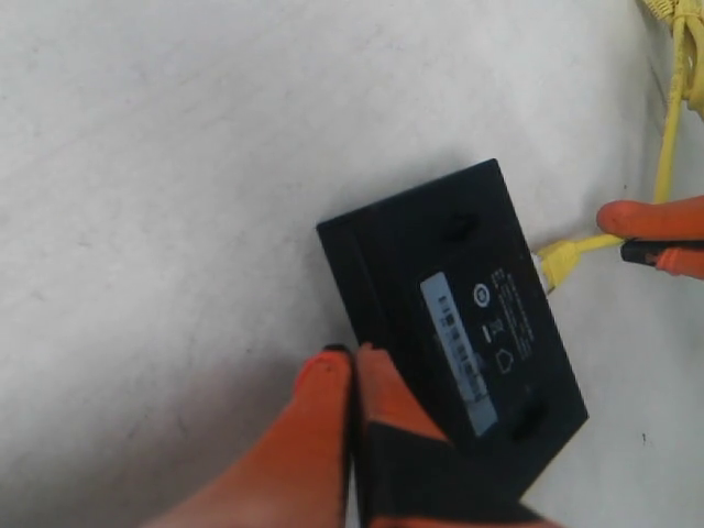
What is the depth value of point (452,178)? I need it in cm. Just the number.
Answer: 14.1
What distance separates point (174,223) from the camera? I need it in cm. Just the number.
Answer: 11.7
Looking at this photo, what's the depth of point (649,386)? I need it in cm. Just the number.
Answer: 23.1
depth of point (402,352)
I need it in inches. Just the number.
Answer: 5.1
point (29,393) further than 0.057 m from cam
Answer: Yes.
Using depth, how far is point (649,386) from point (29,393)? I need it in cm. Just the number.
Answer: 22.9
